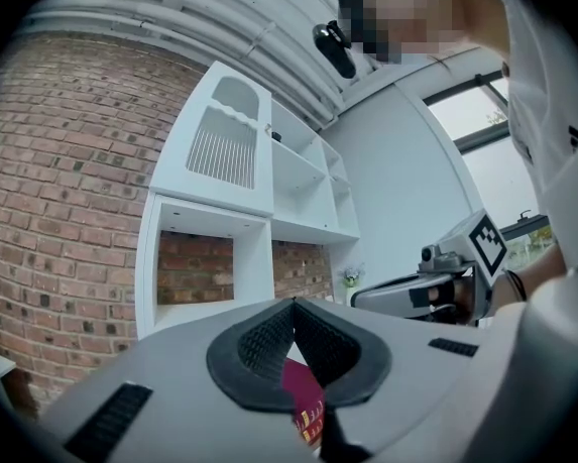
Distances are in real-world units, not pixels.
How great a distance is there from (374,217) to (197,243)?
1.18 m

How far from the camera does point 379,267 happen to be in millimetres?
977

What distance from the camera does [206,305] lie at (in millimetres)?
420

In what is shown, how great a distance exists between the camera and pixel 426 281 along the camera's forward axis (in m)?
0.11

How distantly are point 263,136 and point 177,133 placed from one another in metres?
0.28

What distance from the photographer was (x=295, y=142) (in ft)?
2.91

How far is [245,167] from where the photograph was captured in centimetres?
39.7

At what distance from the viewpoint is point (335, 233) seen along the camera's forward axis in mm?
709

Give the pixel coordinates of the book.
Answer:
(309, 401)

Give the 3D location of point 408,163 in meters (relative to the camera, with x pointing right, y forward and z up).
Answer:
(0.919, 0.934, 0.524)

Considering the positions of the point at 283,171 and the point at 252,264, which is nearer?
the point at 252,264

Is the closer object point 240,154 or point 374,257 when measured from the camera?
point 240,154

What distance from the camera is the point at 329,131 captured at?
151.9 cm

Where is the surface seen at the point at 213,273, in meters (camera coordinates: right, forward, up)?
(-0.299, 0.560, -0.168)

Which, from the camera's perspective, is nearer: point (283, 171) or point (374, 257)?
point (283, 171)

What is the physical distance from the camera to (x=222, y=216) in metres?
0.35

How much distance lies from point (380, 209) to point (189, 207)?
47.77 inches

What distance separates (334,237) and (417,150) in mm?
1004
